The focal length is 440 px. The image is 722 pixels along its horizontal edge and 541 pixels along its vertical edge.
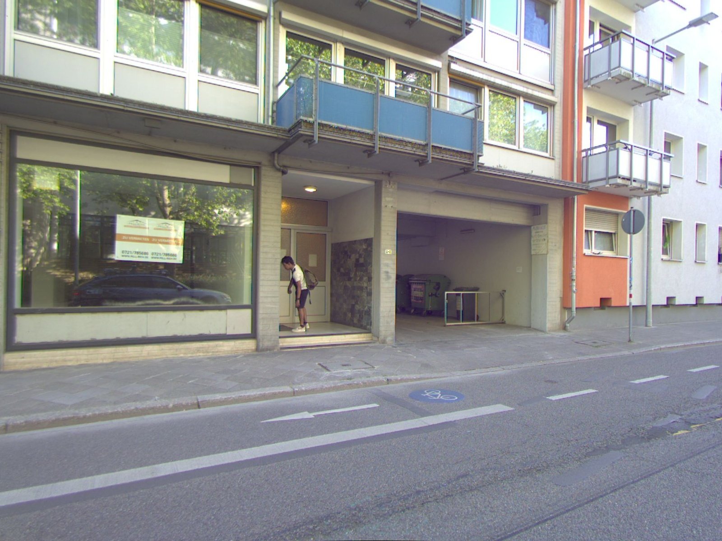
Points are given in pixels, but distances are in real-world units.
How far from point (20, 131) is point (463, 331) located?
916cm

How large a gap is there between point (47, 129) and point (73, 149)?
397mm

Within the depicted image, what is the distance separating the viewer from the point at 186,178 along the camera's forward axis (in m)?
7.76

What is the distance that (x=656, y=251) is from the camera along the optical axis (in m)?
14.2

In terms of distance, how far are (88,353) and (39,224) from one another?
576cm

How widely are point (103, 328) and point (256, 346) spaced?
2430mm

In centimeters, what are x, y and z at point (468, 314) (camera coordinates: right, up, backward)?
(347, -137, -1417)

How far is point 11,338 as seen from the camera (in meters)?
6.63

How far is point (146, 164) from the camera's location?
7.46 meters

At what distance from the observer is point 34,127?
674 centimetres

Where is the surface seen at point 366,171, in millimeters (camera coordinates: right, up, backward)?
(122, 2002, -9339)

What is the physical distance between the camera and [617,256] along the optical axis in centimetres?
1320

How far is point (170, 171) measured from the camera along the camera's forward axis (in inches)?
300

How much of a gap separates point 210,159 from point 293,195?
11.4 feet

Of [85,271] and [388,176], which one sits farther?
[85,271]

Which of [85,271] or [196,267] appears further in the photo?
[85,271]

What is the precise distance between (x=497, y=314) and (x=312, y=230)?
6284 millimetres

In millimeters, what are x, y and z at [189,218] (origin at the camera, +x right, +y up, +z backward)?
(-5201, 1511, -13728)

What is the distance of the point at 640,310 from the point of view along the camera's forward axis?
14.1 meters

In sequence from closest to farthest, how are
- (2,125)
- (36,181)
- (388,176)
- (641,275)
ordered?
(2,125)
(36,181)
(388,176)
(641,275)

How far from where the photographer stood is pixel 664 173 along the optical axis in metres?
12.4

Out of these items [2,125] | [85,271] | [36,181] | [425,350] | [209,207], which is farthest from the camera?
[85,271]
